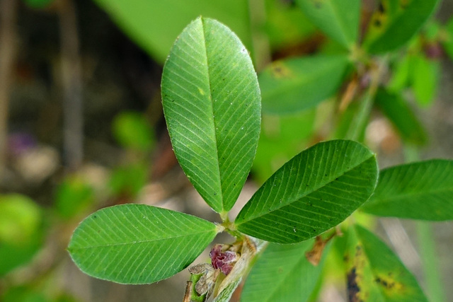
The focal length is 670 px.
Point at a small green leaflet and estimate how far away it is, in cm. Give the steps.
Position in the image: (212, 109)
Opposite edges: (201, 18), (222, 211)
Span in pixels = sqrt((222 - 201)**2 + (211 - 18)**2) = 194 px
True span ~ 1.5 cm
Depth = focal length * true span / span in pixels = 670 * 1.5 / 194 = 5.2 cm
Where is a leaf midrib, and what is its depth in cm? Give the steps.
Position in the image: (213, 116)
Opposite edges: (202, 18), (223, 209)
Span in pixels = sqrt((223 - 202)**2 + (209 - 18)**2) = 192 px
True span ~ 1.5 cm
Depth = focal length * true span / span in pixels = 670 * 1.5 / 192 = 5.2 cm
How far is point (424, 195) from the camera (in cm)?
5.8
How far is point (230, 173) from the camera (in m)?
0.053
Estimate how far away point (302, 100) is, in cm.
7.5
